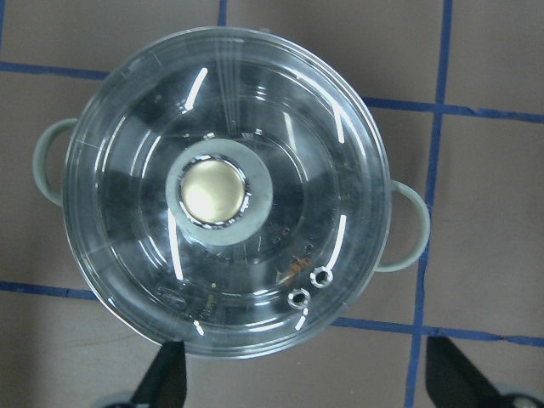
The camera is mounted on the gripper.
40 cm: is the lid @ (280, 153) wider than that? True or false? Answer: false
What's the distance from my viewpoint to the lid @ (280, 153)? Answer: 34.8 cm
